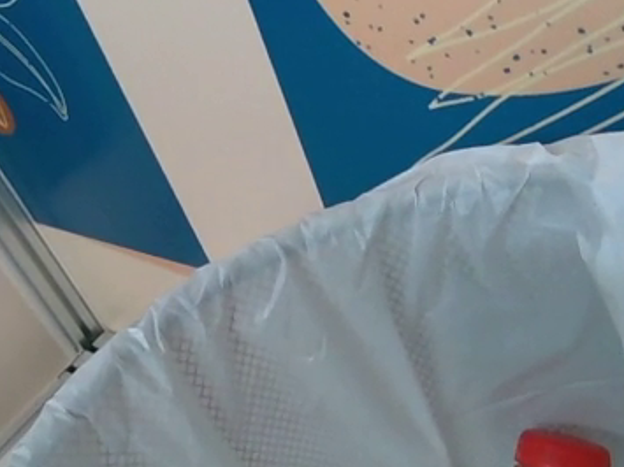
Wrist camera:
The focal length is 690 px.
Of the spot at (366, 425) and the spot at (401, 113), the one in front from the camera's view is the spot at (366, 425).
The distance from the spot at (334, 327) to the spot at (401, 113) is 4.1 inches.
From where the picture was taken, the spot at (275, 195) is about 14.9 inches away.
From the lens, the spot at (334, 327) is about 9.0 inches away.
